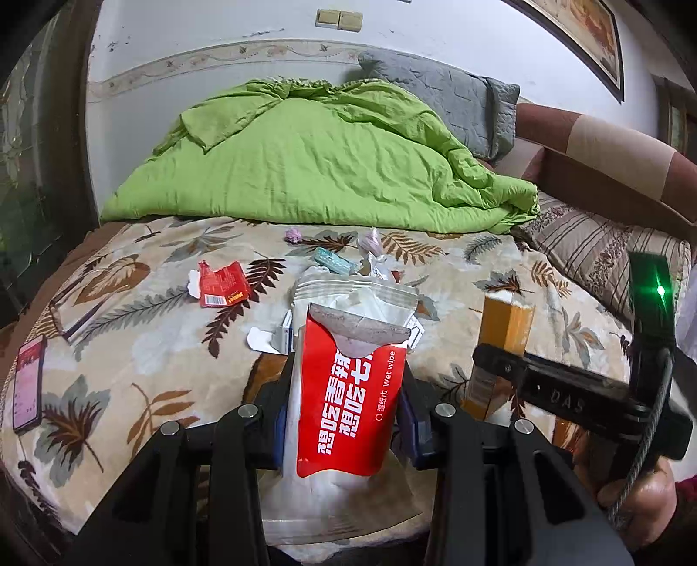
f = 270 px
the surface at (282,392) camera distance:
8.7cm.
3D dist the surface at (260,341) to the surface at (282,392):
21.9cm.
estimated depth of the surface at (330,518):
7.3cm.
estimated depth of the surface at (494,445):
6.2cm.
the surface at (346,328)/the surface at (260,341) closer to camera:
The surface at (346,328).
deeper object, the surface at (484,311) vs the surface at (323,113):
The surface at (323,113).
